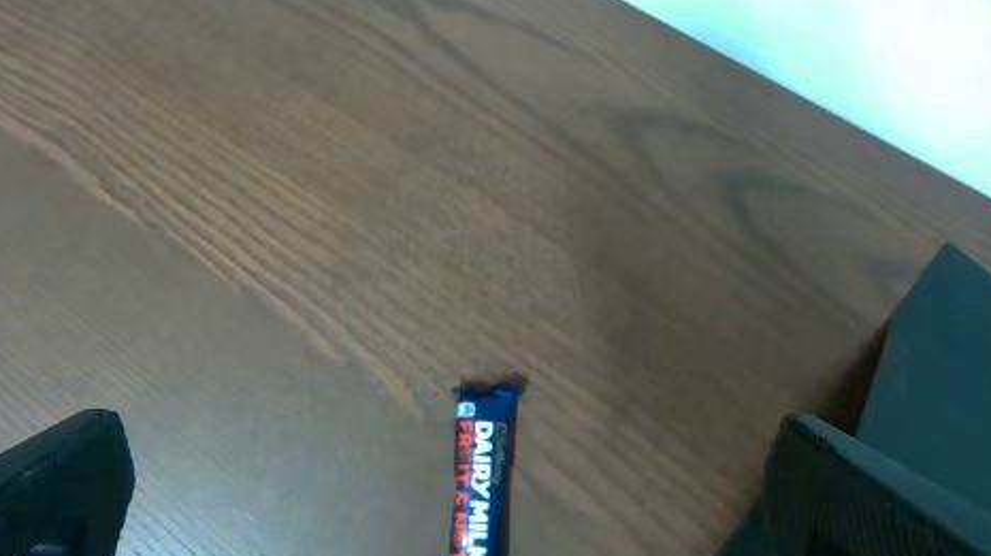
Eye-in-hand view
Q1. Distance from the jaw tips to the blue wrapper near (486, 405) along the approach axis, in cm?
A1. 23.4

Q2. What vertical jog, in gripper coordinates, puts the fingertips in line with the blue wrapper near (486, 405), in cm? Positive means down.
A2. 20.5

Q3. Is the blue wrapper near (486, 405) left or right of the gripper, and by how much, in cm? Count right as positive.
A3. 2.6

